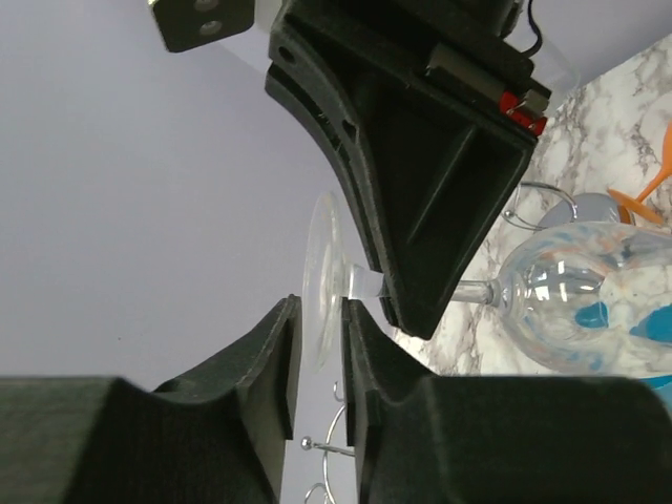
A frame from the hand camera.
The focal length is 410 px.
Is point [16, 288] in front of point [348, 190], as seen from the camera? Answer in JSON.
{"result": false}
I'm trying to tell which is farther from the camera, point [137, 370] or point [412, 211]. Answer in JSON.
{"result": "point [137, 370]"}
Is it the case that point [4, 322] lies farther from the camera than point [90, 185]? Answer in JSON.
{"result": false}
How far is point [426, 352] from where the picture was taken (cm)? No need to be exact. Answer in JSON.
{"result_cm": 78}
